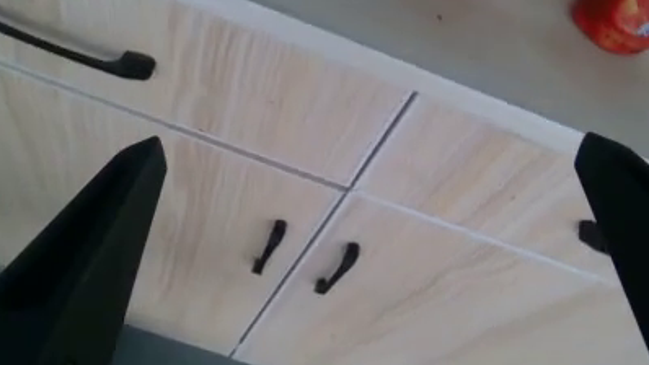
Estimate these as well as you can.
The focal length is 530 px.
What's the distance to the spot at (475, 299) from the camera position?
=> That's 623mm.
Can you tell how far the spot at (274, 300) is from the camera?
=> Depth: 798mm.
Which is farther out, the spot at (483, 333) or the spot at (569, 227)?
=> The spot at (483, 333) is the more distant one.
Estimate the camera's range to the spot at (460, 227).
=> Depth: 466mm.
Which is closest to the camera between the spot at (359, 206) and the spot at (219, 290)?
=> Should be the spot at (359, 206).
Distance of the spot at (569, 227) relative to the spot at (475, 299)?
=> I'd say 225mm.
